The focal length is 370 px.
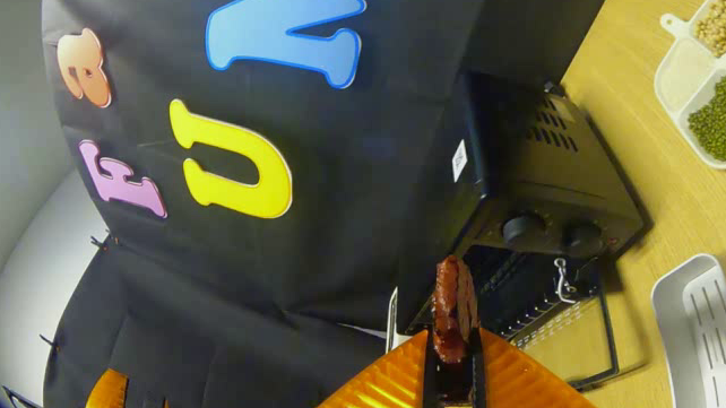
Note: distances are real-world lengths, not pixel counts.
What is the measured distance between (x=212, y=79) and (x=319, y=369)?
0.996m

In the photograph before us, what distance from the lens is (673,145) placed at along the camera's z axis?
0.817ft

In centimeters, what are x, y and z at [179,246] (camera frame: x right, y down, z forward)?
(-58.7, 15.7, 103.5)

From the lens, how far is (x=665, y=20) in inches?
9.00

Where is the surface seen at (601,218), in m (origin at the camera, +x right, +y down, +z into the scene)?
(0.202, 0.018, 0.264)

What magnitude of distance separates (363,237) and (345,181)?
19.2cm

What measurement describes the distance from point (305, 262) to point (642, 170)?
2.775 feet

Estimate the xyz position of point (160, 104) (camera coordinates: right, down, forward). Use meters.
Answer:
(-0.468, -0.232, 0.692)

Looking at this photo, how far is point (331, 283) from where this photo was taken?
40.29 inches

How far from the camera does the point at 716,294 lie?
0.164m

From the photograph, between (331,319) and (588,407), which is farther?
(331,319)

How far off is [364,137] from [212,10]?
39.6cm

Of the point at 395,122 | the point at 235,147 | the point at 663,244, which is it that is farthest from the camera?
the point at 235,147

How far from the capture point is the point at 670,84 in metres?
0.238

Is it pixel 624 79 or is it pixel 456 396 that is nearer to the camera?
pixel 456 396

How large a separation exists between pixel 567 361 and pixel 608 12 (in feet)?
1.765

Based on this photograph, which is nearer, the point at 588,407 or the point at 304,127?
the point at 588,407

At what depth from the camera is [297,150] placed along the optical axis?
71.2 centimetres

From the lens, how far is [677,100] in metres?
0.229

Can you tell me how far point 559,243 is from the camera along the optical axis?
290mm

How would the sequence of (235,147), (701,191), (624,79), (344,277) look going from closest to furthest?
1. (701,191)
2. (624,79)
3. (235,147)
4. (344,277)

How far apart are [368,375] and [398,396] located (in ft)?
0.054

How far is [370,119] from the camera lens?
0.626 m
